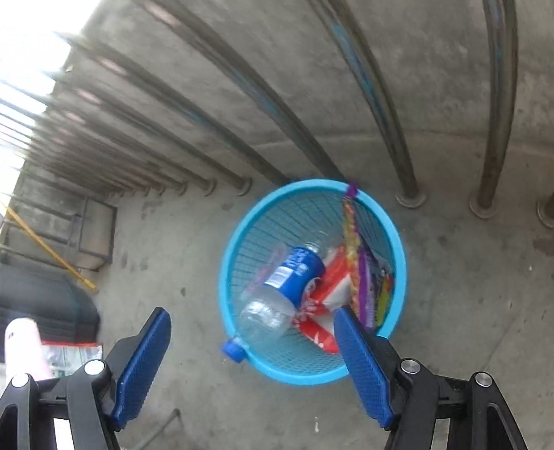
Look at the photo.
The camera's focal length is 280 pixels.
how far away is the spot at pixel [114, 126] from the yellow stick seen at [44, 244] about 32.9 inches
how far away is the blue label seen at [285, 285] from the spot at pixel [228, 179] about 15.9 inches
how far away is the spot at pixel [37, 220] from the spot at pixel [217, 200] about 48.7 inches
